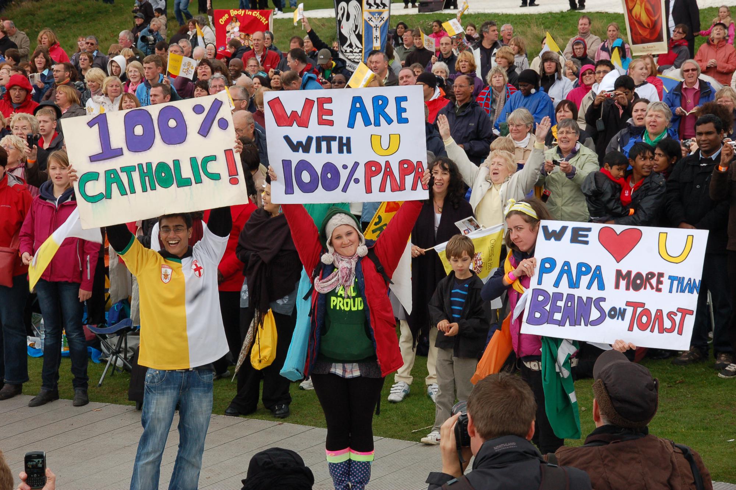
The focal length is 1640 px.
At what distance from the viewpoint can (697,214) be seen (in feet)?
52.1

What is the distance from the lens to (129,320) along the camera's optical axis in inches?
675

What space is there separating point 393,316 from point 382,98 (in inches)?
61.2

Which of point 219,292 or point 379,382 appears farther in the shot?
point 219,292

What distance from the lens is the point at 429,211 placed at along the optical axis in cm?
1625

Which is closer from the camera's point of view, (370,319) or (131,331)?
(370,319)

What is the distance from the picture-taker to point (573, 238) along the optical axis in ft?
34.9

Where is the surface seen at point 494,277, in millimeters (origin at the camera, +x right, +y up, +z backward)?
(866, -223, -11273)

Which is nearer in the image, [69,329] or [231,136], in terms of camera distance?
[231,136]

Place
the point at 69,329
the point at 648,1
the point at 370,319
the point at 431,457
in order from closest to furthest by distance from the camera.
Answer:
the point at 370,319 → the point at 431,457 → the point at 69,329 → the point at 648,1

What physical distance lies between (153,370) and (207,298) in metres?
0.61

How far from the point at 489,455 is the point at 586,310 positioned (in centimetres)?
471

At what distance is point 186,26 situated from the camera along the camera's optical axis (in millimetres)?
41719

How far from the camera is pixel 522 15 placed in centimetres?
4947

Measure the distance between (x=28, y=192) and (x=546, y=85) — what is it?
12.1m

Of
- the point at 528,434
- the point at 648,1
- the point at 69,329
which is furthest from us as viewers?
the point at 648,1

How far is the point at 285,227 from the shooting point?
14.9 metres

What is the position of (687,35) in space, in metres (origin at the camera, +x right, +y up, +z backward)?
(5.50, 3.60, -28.28)

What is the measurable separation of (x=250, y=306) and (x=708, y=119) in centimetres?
464

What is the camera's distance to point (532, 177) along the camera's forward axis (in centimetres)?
1605

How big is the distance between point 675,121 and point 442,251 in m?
5.96

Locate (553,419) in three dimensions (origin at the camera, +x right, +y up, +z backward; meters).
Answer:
(1.18, -1.11, -10.45)

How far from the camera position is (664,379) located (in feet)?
52.0
